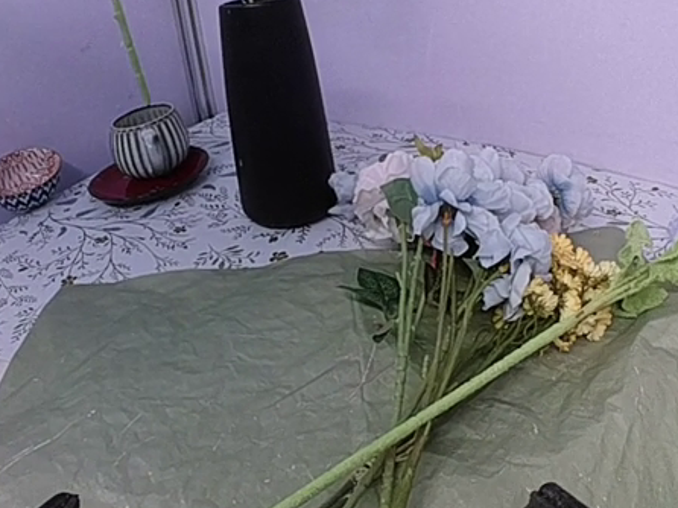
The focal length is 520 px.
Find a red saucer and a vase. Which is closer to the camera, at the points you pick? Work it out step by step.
Red saucer: pixel (122, 190), depth ≈ 60.2 cm
Vase: pixel (277, 117), depth ≈ 43.7 cm
Comparison: 43.7 < 60.2
Closer: vase
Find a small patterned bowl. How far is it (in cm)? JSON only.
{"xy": [20, 180], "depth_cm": 62.6}
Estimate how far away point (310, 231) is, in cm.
48.6
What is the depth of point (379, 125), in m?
0.71
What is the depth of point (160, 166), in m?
0.59
